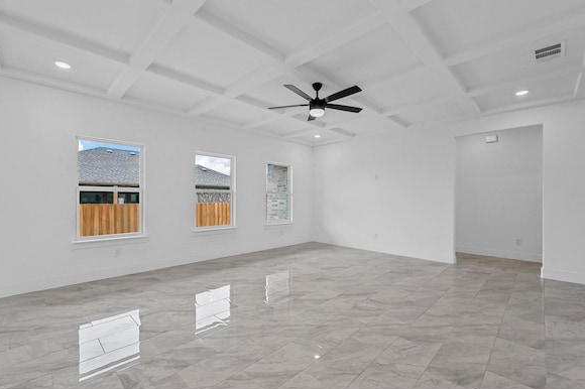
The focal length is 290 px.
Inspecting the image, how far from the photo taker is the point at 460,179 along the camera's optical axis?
7.18 meters

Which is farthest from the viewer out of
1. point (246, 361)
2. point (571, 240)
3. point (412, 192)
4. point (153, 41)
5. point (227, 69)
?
point (412, 192)

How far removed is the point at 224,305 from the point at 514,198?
6583 millimetres

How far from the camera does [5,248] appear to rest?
12.6 feet

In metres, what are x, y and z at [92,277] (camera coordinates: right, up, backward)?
(-3.14, -1.31, -4.52)

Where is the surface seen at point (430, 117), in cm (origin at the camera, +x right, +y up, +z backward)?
(273, 152, -569)

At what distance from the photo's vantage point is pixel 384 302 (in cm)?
362

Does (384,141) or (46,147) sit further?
(384,141)

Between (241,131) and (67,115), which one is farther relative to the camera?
(241,131)

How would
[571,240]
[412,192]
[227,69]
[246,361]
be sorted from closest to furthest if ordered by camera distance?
[246,361]
[227,69]
[571,240]
[412,192]

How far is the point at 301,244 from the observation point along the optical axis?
317 inches

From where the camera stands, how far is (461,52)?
3202mm

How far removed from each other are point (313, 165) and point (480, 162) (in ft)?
13.9

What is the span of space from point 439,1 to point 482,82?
7.02 ft

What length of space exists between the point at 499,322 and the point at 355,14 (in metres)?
3.44

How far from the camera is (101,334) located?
2.78 meters

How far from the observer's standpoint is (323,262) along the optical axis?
585 centimetres

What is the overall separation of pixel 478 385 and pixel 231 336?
204cm

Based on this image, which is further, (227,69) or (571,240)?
(571,240)

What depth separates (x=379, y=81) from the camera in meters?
3.99

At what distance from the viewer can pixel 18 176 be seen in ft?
13.0

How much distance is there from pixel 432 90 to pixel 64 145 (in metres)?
5.58

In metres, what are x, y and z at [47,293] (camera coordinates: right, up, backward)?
(-3.34, -1.36, -3.93)
